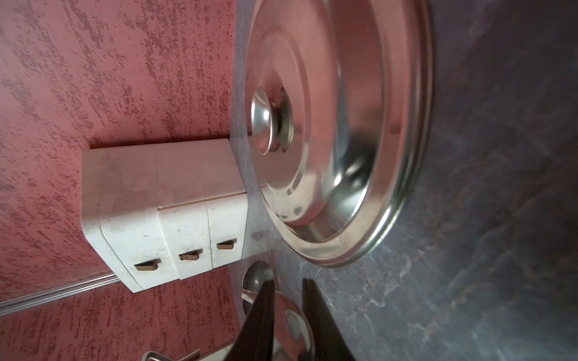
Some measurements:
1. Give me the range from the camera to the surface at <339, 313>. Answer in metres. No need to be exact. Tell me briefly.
0.17 metres from the camera.
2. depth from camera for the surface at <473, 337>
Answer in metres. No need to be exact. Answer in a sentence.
Its depth is about 0.08 metres.
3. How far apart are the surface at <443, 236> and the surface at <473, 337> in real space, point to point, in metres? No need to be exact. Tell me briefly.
Roughly 0.04 metres.
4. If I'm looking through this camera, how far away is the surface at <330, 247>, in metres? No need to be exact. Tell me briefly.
Approximately 0.16 metres.
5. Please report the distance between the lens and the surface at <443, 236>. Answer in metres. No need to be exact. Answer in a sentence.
It's 0.09 metres away.
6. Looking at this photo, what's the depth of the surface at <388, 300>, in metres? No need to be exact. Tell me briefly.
Roughly 0.12 metres.
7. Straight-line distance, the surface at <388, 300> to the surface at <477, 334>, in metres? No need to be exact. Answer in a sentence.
That's roughly 0.04 metres.
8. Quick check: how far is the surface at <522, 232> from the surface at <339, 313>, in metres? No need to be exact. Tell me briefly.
Around 0.14 metres, point to point.
